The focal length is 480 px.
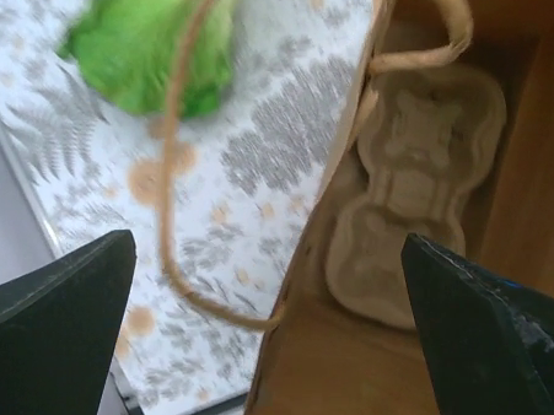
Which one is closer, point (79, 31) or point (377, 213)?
point (79, 31)

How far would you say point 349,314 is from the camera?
420mm

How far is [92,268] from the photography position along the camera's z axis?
11.5cm

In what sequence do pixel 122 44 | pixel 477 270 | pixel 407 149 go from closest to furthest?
pixel 477 270
pixel 122 44
pixel 407 149

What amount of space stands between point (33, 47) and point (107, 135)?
0.397ft

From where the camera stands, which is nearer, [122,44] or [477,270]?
[477,270]

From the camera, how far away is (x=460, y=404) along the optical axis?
0.11 meters

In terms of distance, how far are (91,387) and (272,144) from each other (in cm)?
34.7

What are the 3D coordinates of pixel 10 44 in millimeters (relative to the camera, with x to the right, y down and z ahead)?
(-275, -168, 483)

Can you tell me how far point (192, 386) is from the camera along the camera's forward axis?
1.614 ft

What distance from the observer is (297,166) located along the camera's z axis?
444 mm

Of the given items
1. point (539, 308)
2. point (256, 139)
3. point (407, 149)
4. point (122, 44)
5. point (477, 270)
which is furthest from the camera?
point (256, 139)

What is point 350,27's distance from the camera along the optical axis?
16.52 inches

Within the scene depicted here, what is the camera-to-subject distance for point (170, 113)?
397mm

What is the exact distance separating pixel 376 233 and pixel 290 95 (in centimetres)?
14.6

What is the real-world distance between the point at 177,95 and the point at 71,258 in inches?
11.45

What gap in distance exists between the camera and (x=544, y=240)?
26.1cm

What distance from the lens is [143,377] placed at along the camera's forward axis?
50.1 cm

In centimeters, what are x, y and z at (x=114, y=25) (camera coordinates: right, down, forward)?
(-12.2, -13.7, 35.4)

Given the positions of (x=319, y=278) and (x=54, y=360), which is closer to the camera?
(x=54, y=360)

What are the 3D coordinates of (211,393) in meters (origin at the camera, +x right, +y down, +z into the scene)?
(-0.065, 0.186, 0.489)

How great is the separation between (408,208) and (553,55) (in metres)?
0.15

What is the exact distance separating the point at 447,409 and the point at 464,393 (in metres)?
0.01
